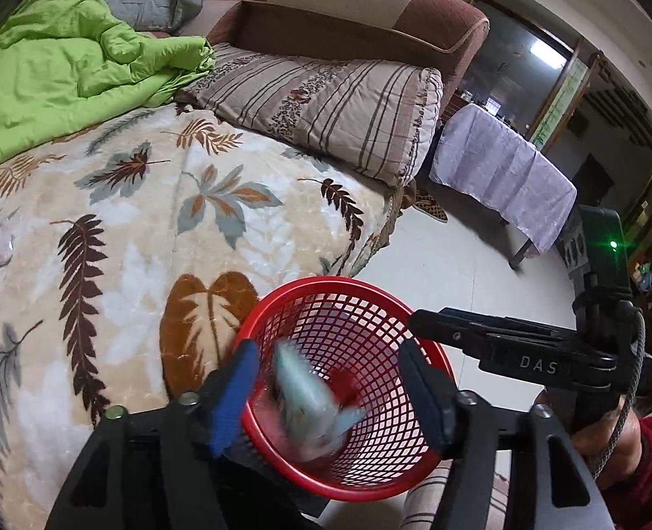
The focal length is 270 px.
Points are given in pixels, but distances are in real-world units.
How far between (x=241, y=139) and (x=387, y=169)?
0.911 feet

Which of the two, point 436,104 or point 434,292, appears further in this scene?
point 434,292

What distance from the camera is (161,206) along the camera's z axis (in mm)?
264

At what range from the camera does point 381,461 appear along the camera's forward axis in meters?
0.202

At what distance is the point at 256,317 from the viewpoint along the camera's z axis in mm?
209

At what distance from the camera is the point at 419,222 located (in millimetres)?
1463

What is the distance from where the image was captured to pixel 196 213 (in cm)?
27.6

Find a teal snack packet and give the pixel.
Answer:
(302, 399)

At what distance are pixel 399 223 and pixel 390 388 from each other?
1176 millimetres

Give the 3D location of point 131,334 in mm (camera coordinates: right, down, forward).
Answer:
(-149, 52, 165)

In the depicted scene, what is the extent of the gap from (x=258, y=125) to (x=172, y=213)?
0.322 meters

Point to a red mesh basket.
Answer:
(377, 475)

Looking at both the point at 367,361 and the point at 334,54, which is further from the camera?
the point at 334,54

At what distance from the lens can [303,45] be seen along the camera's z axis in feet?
1.946

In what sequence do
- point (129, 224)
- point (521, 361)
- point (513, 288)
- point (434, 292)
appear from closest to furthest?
point (521, 361), point (129, 224), point (434, 292), point (513, 288)

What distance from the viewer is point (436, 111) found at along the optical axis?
0.473 meters

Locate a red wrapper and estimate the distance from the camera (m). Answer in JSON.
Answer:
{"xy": [347, 382], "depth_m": 0.299}

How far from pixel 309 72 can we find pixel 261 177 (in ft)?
1.281

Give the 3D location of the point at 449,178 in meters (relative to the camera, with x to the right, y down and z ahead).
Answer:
(0.804, -0.572, 1.598)

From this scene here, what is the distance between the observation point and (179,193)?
28.9cm
